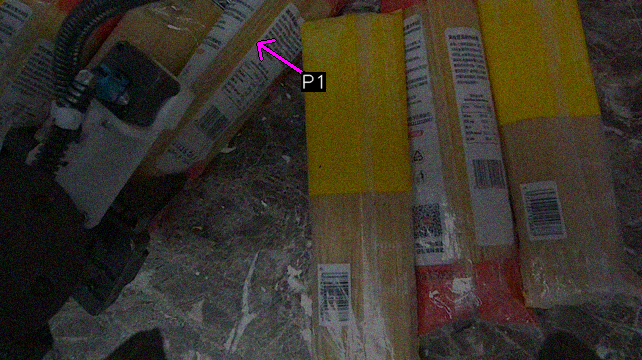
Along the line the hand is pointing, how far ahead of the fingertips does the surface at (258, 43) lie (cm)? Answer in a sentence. Moving straight along its axis, the tool tip reaches the level of the surface at (258, 43) after 25.5 centimetres.
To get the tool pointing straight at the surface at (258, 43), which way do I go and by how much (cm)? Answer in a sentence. Depth aside, aligning with the surface at (258, 43) needs a move of 7.2 centimetres left and 0.8 centimetres up.
